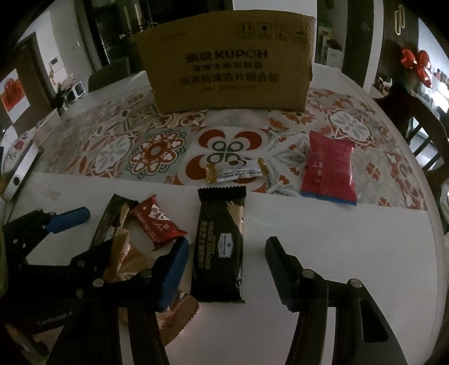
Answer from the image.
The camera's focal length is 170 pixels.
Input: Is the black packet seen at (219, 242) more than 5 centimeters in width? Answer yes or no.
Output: No.
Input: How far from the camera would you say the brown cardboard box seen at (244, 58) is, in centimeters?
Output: Approx. 16.4 centimeters.
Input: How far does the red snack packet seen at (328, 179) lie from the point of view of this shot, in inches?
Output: Approx. 5.3 inches.
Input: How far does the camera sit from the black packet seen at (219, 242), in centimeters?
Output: Approx. 11.9 centimeters.
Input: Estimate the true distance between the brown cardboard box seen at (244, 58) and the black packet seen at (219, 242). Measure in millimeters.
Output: Approx. 206 millimeters.
